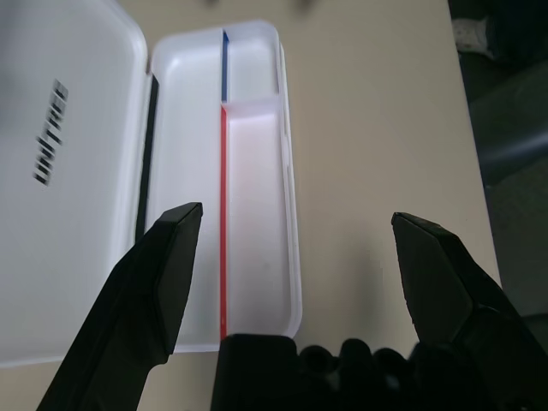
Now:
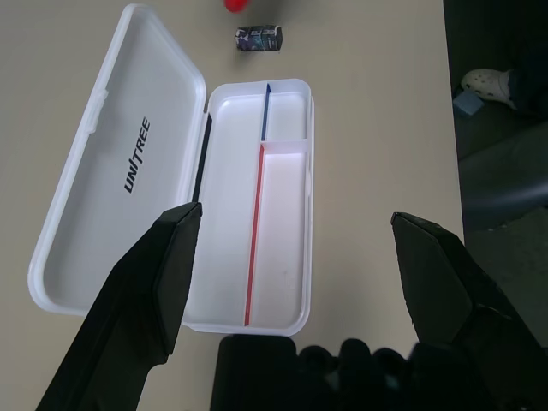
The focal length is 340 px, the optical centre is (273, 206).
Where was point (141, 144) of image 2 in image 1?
[57, 117]
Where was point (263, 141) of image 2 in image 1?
[224, 103]
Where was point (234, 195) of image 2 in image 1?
[194, 175]
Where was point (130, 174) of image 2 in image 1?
[43, 159]
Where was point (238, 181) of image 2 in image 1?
[198, 157]
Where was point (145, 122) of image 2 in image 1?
[57, 86]
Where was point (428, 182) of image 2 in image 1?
[435, 135]
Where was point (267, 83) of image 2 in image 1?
[223, 30]
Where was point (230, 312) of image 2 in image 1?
[202, 324]
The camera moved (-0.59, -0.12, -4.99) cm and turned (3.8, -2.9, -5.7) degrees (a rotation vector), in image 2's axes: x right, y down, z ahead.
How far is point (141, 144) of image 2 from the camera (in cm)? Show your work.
Same point in image 1: (57, 117)
Lens distortion: small
Corrected for the turn = (57, 117) rotated by (-3.8, 2.9, 5.7) degrees = (92, 124)
Disparity in x = 92 − 141 = -49 px
Pixels from centre = 92 − 273 = -181 px
Depth = (focal length × move right − pixels from centre × move ahead) / disparity = (340 × (-0.59) − (-181) × (-4.99)) / (-49) = (-200.6 − 903.19) / (-49) = -1103.79 / (-49) = 22.5 cm
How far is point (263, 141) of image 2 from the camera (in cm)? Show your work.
Same point in image 1: (224, 103)
Lens distortion: small
Corrected for the turn = (224, 103) rotated by (-3.8, 2.9, 5.7) degrees = (251, 124)
Disparity in y = 124 − 141 = -17 px
Pixels from centre = 124 − 206 = -82 px
Depth = (focal length × move down − pixels from centre × move ahead) / disparity = (340 × (-0.12) − (-82) × (-4.99)) / (-17) = (-40.8 − 409.18) / (-17) = -449.98 / (-17) = 26.5 cm
